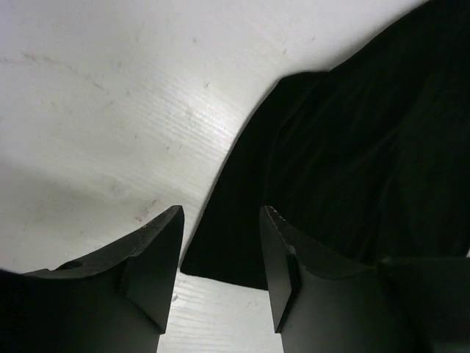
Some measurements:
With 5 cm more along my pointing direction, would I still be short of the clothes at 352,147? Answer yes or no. yes
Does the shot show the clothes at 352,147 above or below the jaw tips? above
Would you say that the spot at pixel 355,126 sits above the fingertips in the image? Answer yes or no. yes
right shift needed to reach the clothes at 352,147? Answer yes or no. yes
